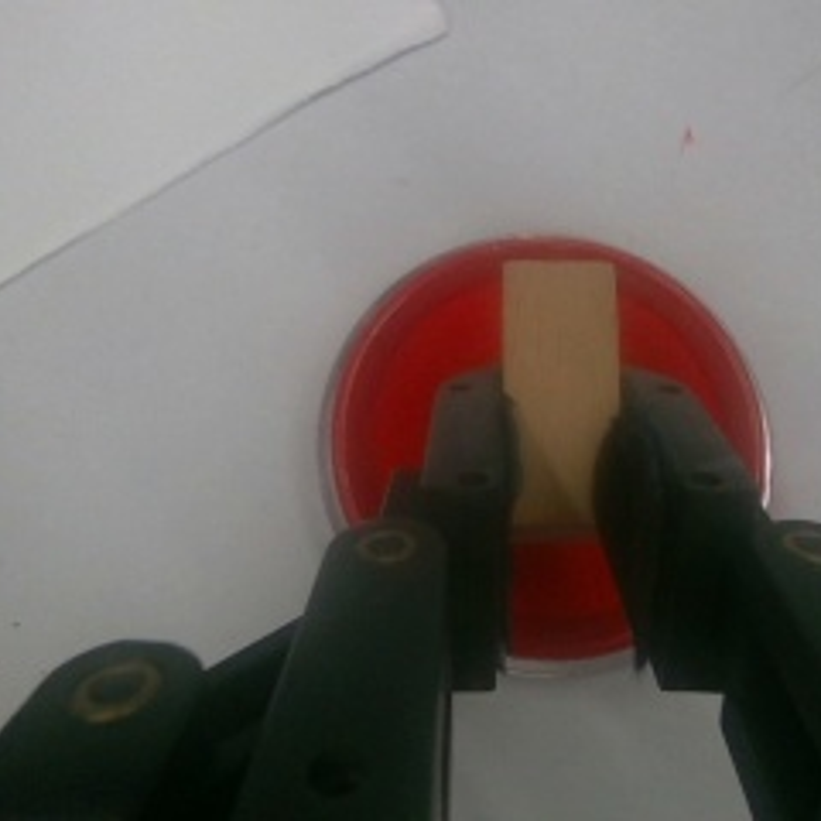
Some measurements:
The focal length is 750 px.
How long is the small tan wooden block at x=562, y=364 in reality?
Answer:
3.5 centimetres
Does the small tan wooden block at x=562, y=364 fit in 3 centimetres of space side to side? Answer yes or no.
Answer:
yes
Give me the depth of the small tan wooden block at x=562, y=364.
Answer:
9.6 centimetres
